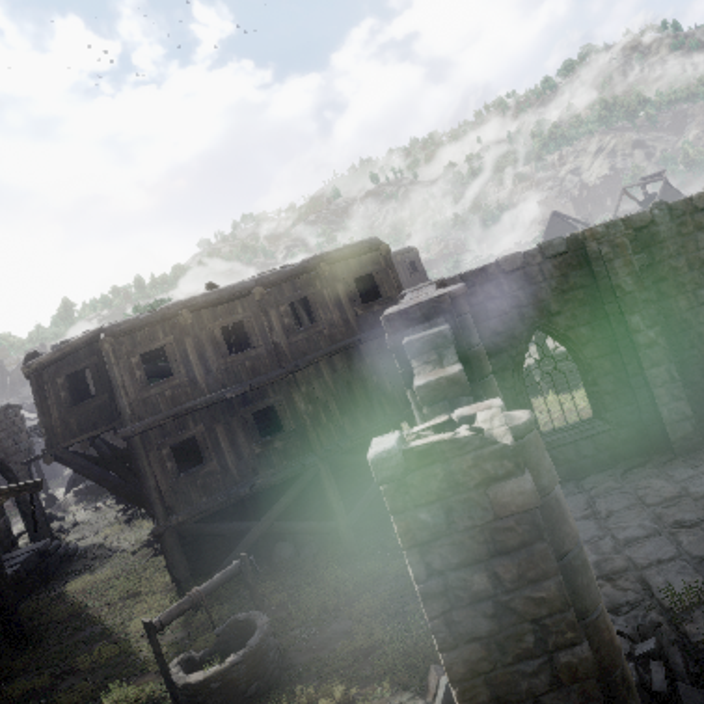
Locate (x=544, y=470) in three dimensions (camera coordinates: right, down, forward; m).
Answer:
(1.90, 1.13, 5.87)

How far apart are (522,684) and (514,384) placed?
1038cm

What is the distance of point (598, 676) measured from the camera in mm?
5976

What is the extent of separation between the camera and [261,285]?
18843 mm

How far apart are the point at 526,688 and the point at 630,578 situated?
6.38 meters

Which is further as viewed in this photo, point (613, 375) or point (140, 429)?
point (140, 429)

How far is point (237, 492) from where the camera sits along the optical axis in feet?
59.7

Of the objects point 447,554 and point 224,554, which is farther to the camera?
point 224,554

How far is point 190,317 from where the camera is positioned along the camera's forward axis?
1831 cm

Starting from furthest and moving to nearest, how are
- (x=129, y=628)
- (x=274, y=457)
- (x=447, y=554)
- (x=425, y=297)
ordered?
1. (x=274, y=457)
2. (x=129, y=628)
3. (x=425, y=297)
4. (x=447, y=554)

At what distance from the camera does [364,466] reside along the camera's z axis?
2194cm

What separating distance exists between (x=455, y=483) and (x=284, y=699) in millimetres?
7809

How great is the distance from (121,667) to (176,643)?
4.15ft

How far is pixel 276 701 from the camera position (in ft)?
39.0

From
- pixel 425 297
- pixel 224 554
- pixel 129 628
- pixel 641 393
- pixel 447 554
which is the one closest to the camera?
pixel 447 554

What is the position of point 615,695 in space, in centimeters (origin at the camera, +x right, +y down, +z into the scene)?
(257, 328, 602)

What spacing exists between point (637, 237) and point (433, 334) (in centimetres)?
800

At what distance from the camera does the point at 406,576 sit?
16936 mm

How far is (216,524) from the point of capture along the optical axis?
18.6 meters

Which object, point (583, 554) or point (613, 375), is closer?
point (583, 554)

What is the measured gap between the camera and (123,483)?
65.5 feet

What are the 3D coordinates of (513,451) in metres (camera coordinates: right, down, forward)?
(1.49, 0.89, 5.47)

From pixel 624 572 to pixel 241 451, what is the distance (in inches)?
440
